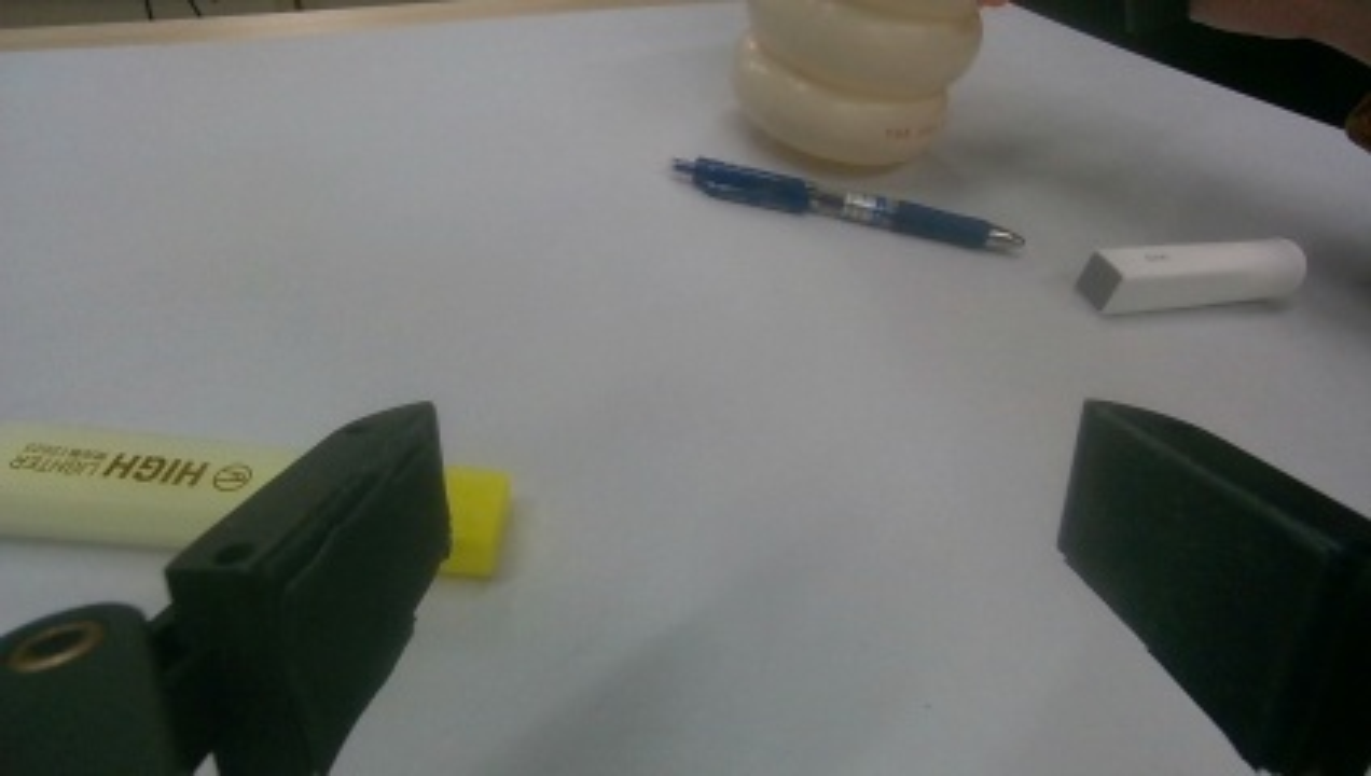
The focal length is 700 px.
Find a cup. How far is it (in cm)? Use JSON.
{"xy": [858, 79], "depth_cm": 29.7}
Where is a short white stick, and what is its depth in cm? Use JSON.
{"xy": [1188, 273], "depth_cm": 25.7}
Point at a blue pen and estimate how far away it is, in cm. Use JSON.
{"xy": [842, 205], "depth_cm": 28.3}
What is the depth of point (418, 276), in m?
0.225
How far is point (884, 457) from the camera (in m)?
0.196
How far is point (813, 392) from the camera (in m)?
0.211
